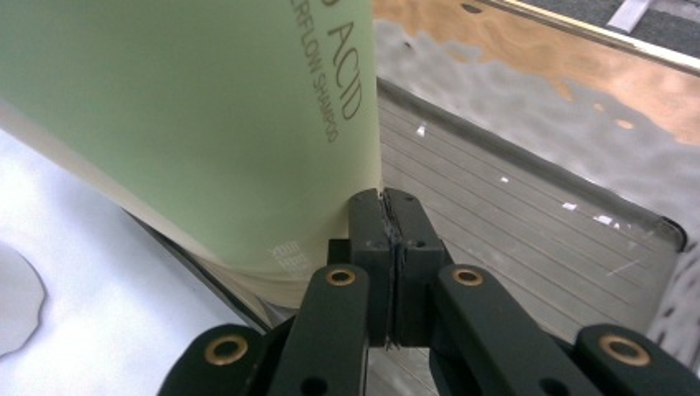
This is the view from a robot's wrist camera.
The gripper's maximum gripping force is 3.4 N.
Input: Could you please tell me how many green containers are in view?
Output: There is one green container in view.
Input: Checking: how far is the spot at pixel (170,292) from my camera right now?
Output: 18.2 centimeters
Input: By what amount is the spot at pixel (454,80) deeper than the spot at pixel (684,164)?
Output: 4.7 centimeters
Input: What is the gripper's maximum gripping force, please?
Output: The gripper's maximum gripping force is 3.4 N.
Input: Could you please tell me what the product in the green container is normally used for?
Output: It is normally used for washing hair.
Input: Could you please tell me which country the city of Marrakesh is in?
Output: Morocco
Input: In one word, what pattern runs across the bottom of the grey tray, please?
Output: Lines
